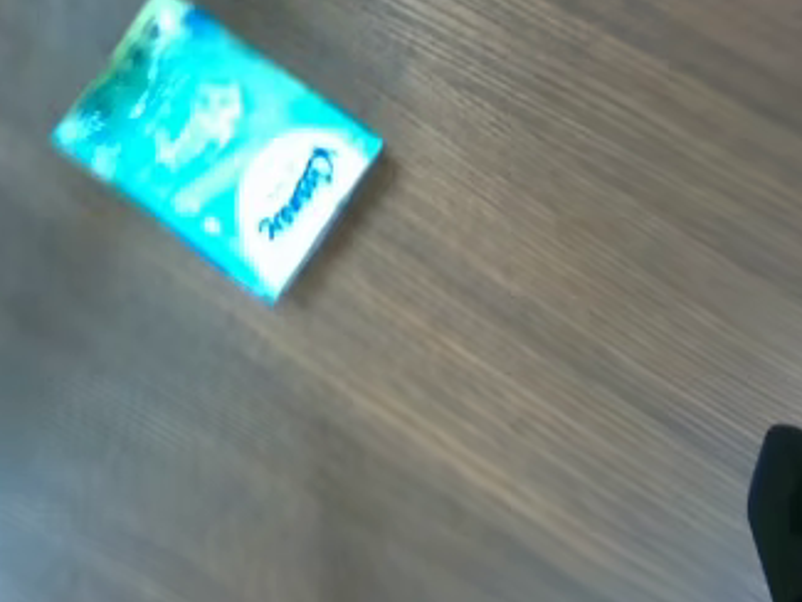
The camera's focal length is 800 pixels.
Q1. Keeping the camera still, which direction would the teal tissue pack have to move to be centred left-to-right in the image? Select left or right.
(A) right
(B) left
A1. A

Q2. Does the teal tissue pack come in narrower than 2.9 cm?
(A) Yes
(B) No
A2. B

